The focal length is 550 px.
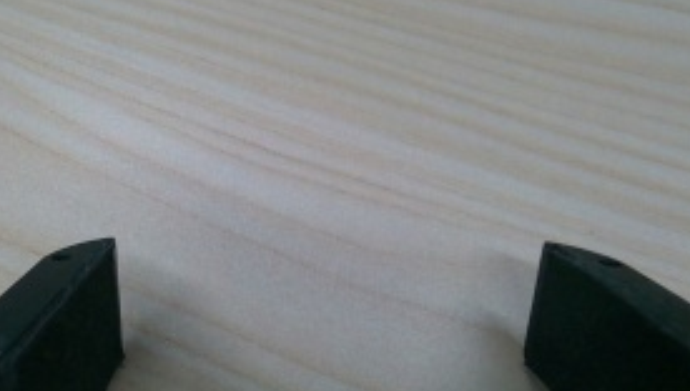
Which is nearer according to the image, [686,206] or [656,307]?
[656,307]

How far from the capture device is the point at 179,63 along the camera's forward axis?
0.14 m

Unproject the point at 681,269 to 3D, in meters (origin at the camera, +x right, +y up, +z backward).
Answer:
(0.069, -0.016, -0.122)

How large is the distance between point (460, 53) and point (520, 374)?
0.08m

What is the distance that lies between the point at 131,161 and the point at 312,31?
6.1 centimetres

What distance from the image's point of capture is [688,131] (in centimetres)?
14.4

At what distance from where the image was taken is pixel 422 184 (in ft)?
0.41

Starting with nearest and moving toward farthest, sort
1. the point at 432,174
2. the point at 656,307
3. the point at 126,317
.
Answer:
the point at 656,307
the point at 126,317
the point at 432,174

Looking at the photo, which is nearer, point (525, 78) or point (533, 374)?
point (533, 374)

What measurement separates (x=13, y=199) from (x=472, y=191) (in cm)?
10.2

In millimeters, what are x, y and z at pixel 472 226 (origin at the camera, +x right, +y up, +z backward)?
(27, -7, -122)

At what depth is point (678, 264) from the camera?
0.402ft

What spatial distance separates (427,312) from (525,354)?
1.9cm

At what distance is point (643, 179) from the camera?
0.13 m

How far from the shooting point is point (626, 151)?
138mm

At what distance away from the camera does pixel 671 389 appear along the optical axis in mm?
65

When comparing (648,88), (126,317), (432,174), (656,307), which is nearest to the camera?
(656,307)

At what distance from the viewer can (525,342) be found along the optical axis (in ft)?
0.35

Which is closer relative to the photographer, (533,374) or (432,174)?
(533,374)

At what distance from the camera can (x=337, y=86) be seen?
0.460 ft

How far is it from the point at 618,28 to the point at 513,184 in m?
0.07

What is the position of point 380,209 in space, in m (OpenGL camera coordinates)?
(0.007, -0.003, -0.121)

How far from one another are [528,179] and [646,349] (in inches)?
2.59
